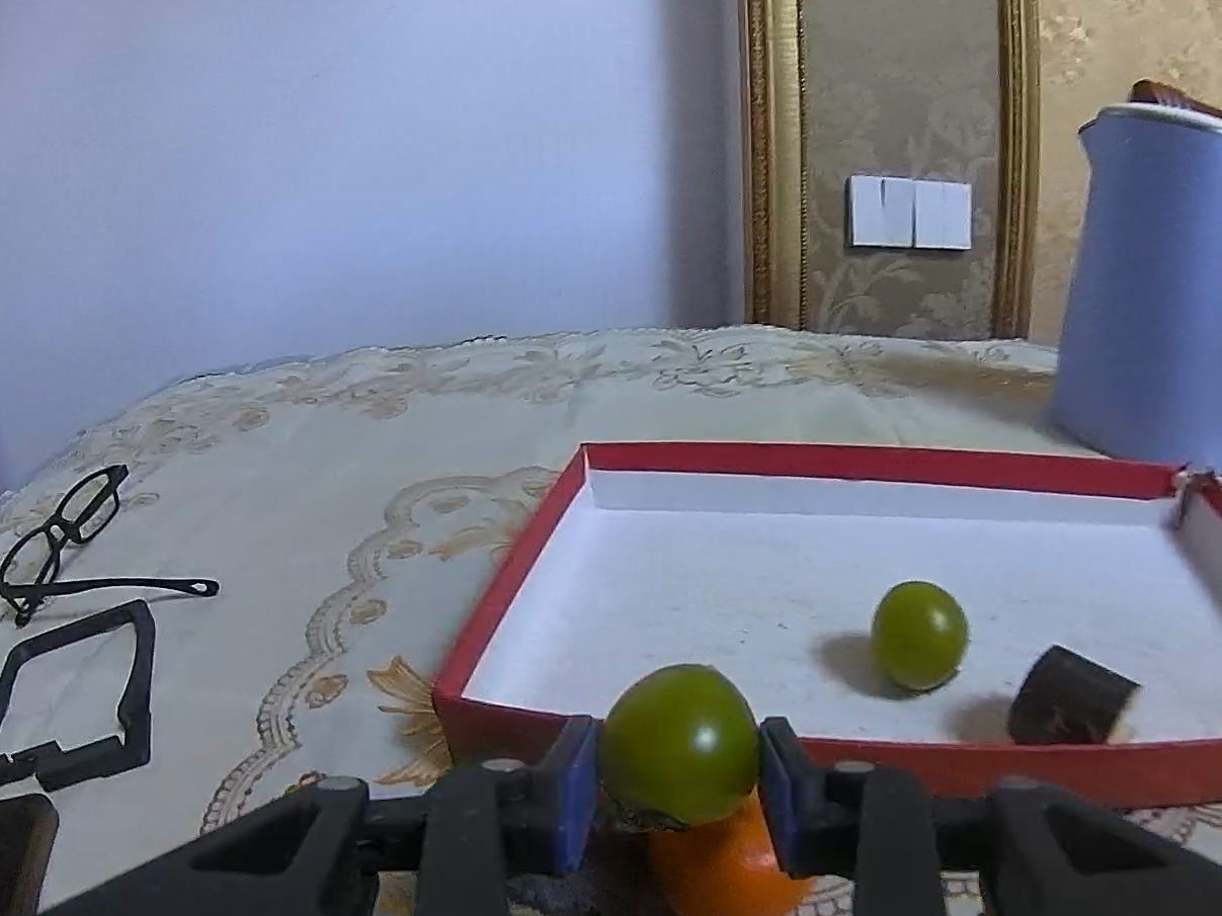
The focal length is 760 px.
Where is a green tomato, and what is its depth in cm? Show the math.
Pixel: (919, 628)
Endpoints: (919, 581), (919, 690)
Apparent span = 690 − 581 = 109 px
Physical span ≈ 3.7 cm
Distance = focal length × physical span ÷ apparent span = 760 × 3.7 ÷ 109 = 25.8 cm
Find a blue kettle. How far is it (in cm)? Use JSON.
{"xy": [1167, 372], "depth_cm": 38.8}
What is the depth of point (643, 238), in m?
0.920
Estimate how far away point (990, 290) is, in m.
0.936
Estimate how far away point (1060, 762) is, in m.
0.183
